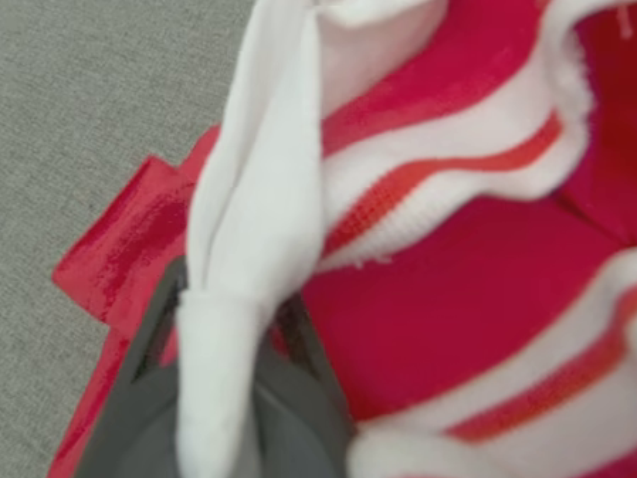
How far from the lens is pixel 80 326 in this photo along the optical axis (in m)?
0.20

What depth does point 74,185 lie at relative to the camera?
0.22 meters

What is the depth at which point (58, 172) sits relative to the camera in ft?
0.74

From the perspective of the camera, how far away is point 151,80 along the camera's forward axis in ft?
0.75

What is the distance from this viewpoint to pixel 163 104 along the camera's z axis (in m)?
0.22

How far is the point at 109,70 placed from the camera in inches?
9.38

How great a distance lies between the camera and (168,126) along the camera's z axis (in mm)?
218

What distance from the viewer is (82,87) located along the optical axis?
239 millimetres

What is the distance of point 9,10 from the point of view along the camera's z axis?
0.28m
